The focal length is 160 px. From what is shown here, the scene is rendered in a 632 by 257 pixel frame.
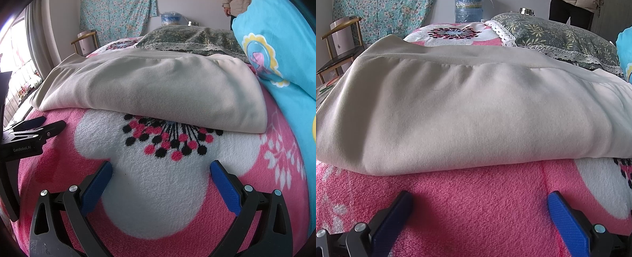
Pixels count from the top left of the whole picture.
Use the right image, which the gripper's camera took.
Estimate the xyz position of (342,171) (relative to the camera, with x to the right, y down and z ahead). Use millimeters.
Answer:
(-113, 32, 102)

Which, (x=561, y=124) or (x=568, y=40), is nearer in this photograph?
(x=561, y=124)

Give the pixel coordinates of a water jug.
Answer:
[468, 5]

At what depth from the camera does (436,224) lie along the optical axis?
86 mm

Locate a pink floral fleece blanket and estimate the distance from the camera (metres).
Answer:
[478, 235], 0.081 metres

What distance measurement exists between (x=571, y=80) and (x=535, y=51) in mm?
88

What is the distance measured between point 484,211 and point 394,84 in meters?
0.123

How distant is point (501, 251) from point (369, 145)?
115 mm

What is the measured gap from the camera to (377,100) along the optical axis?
0.394ft

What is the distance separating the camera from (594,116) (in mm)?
103

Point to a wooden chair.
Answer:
[342,48]

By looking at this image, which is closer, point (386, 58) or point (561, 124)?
point (561, 124)

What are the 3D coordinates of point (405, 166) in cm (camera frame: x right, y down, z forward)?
(-4.5, 2.4, 9.8)

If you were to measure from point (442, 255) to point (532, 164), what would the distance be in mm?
90

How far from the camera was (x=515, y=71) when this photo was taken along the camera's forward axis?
0.456 ft

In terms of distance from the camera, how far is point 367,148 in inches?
4.03

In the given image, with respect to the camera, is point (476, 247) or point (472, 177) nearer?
point (476, 247)

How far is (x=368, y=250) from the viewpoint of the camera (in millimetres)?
43

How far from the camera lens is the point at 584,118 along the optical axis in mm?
102

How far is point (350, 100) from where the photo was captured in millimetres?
110

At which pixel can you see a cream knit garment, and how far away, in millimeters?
(472, 118), 104 millimeters
